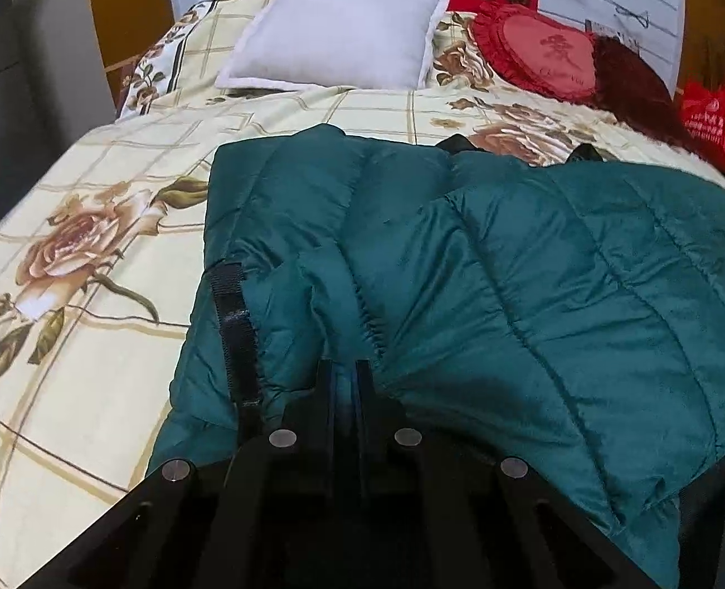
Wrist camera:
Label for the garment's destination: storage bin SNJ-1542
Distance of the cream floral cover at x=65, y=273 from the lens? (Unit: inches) 8.2
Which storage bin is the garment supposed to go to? The garment should go to storage bin SNJ-1542.
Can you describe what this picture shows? A black gripper reaches toward a teal quilted garment lying on a cream floral bedspread, with a white pillow and red items behind it.
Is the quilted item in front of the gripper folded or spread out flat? Loosely folded
